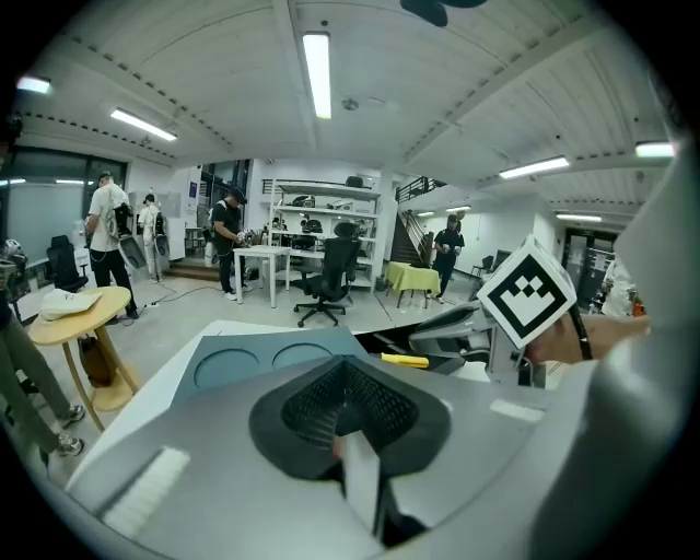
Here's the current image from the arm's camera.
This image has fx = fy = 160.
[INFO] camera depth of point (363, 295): 305.2cm
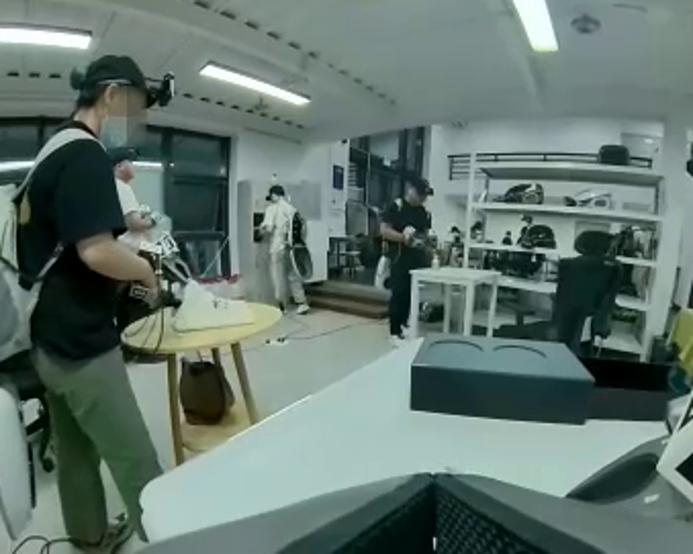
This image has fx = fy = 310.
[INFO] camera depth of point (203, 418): 122.8cm
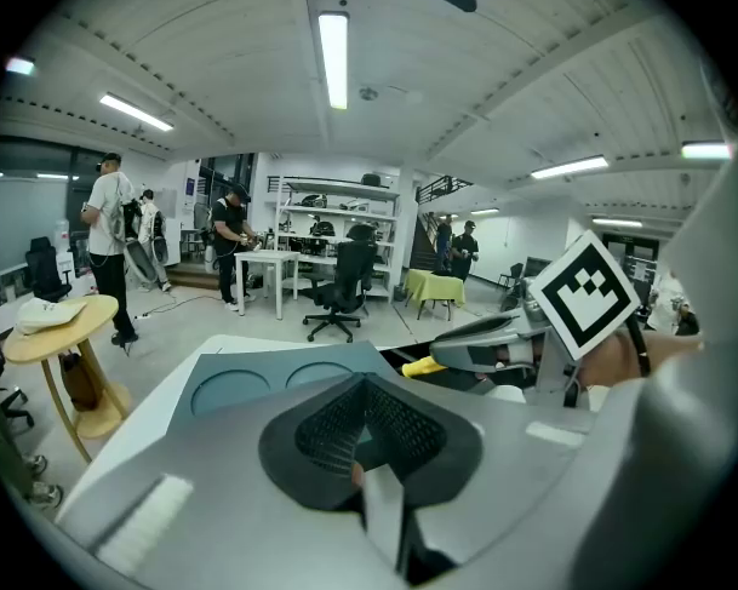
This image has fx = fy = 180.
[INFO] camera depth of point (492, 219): 526.4cm
